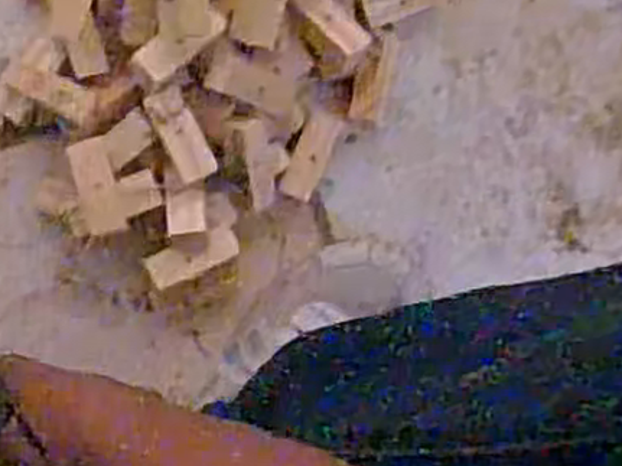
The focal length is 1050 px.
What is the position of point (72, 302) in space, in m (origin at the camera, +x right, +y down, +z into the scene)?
(-0.138, 0.040, 0.597)

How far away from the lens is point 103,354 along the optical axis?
0.598 m

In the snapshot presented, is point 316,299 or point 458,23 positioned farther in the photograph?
point 458,23

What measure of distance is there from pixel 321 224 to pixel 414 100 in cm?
9.2

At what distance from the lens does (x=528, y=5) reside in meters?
0.661

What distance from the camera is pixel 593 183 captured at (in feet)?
2.200

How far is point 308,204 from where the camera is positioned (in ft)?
2.038

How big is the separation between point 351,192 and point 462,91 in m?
0.090

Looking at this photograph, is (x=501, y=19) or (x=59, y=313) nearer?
(x=59, y=313)

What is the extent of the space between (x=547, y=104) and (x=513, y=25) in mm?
52

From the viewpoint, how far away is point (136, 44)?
0.557 metres

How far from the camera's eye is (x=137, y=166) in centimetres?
57.0

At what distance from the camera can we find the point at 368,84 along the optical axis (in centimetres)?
62.8

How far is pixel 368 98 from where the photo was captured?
63.0 cm

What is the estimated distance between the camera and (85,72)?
0.573 m

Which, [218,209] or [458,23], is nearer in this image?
[218,209]

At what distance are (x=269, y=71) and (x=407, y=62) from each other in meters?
0.093

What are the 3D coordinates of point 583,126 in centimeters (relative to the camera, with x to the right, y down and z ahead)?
(16.0, -6.3, 67.1)

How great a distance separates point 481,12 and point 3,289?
325 millimetres

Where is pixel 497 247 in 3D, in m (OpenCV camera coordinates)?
(0.108, 0.009, 0.656)

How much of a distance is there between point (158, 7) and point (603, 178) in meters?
0.294
